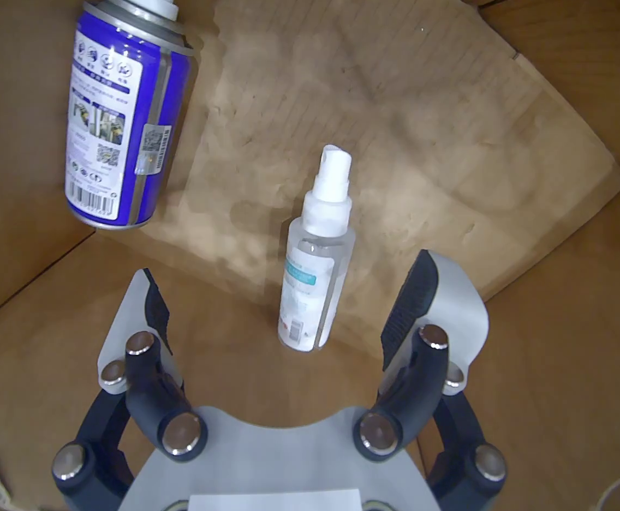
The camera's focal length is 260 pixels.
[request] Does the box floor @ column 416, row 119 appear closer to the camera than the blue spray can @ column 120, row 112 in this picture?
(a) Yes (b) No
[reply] (b)
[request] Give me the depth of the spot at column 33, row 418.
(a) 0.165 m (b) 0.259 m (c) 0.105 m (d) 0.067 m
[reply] (c)
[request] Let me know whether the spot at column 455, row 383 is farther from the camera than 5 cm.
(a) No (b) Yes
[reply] (b)
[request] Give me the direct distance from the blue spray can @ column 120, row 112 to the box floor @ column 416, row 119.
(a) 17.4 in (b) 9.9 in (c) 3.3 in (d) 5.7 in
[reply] (d)
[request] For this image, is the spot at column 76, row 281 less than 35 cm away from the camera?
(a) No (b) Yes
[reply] (b)
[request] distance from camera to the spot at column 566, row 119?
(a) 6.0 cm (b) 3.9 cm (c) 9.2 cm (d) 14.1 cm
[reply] (d)
